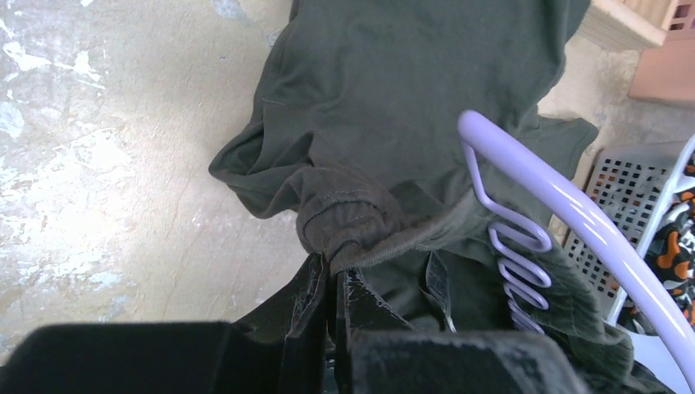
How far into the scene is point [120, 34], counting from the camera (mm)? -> About 204 millimeters.
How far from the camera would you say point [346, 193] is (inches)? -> 6.8 inches or so.
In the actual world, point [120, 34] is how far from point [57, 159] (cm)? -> I get 8.3 centimeters.
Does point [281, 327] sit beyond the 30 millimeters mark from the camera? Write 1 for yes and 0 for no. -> 1
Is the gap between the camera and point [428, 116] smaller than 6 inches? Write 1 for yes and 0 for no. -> 0
